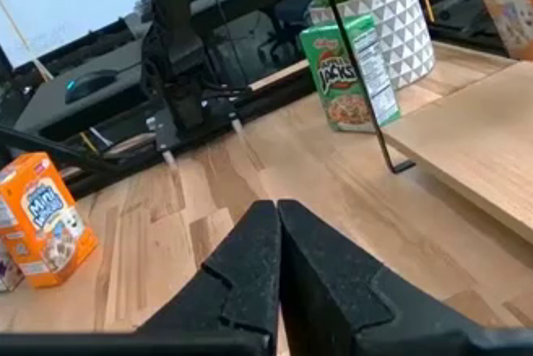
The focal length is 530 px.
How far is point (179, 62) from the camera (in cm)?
70.0
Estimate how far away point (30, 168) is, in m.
0.548
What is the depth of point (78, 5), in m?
2.844
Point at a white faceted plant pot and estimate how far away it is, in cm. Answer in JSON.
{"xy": [392, 2], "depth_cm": 62.0}
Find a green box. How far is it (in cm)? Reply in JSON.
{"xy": [342, 91], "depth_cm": 58.7}
